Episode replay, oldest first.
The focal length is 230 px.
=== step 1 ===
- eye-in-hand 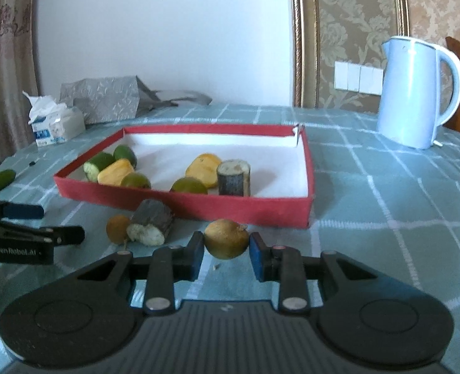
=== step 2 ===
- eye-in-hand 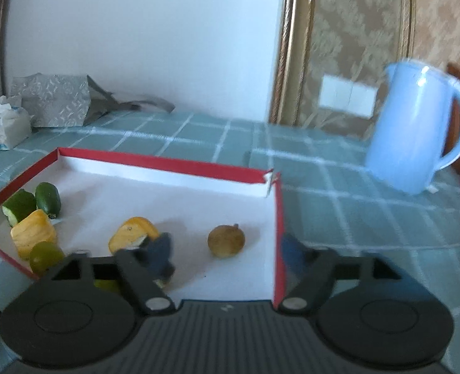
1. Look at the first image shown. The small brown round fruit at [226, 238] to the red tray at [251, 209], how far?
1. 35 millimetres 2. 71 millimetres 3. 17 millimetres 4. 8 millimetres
2
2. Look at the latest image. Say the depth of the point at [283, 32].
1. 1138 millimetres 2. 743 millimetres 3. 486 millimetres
3
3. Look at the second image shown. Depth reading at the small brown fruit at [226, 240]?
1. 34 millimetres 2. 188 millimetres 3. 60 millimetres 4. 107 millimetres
2
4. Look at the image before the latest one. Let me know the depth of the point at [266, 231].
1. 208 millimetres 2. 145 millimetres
1
